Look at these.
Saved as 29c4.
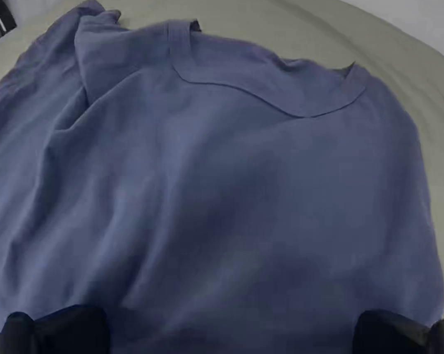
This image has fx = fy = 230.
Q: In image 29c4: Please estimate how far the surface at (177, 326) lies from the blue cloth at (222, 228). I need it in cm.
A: About 6.2 cm
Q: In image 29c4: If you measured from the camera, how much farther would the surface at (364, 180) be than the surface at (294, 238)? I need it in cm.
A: About 2.5 cm
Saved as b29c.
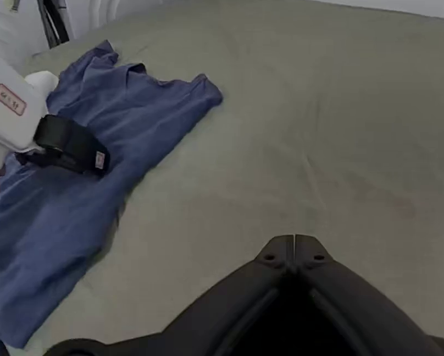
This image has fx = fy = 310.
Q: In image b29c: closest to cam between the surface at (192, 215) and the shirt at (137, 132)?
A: The surface at (192, 215)
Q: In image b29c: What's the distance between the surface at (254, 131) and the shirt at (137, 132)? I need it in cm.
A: About 16.1 cm
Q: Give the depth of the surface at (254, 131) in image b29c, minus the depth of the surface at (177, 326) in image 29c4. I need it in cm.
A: 28.5 cm
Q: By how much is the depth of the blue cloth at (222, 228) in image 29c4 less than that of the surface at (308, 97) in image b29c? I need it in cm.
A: 29.8 cm
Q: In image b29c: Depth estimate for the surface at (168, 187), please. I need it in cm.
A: About 34.5 cm
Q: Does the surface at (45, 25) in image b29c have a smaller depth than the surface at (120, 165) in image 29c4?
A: No
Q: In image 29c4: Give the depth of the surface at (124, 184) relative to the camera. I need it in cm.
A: About 14.5 cm
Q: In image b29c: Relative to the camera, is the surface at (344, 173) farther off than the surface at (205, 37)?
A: No
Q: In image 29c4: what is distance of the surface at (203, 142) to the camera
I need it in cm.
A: About 15.2 cm
